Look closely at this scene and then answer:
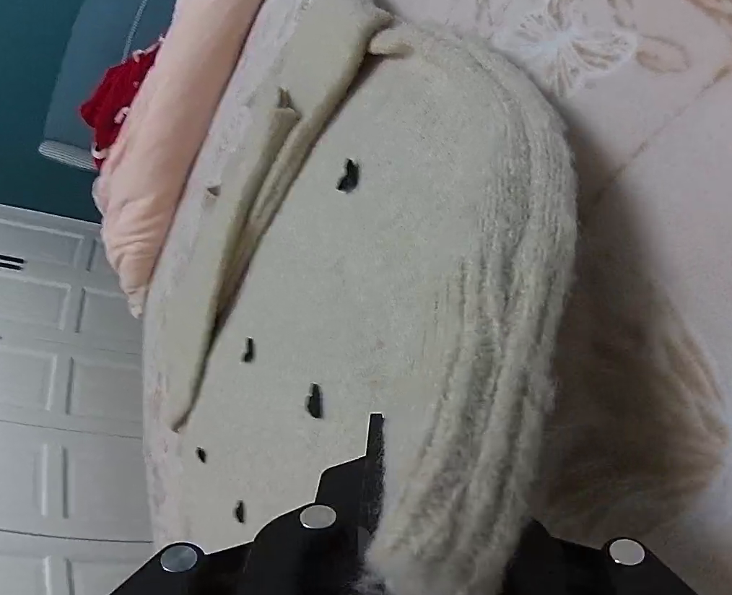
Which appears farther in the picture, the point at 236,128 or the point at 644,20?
the point at 236,128

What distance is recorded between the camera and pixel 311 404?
9.41 inches

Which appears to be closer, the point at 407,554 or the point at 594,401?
the point at 407,554

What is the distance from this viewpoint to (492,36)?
0.611ft

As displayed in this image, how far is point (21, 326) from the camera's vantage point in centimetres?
141.6

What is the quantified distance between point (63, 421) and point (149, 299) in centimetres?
69.5

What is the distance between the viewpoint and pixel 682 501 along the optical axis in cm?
8.6

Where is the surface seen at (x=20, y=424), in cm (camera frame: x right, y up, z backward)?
(-120.5, -41.5, -115.8)

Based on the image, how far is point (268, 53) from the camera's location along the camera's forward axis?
58.6cm

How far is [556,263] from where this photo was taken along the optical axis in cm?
10.3

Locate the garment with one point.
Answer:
[305, 72]

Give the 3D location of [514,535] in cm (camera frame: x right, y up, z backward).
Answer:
(2.8, -4.5, -7.3)

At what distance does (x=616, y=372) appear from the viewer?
11.3cm

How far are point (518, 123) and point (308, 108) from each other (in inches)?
8.56

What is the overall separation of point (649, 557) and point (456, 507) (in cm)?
3.9

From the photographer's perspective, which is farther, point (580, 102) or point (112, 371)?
point (112, 371)

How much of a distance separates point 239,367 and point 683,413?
32.4cm

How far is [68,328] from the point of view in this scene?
1.563 metres
